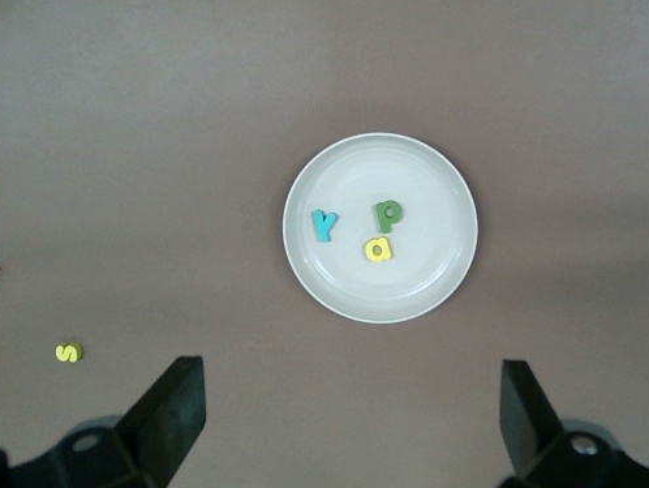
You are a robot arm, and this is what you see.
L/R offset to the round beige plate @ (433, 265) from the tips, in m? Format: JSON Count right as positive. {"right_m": 0.059}
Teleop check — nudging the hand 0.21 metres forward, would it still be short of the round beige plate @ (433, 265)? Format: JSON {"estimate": true}
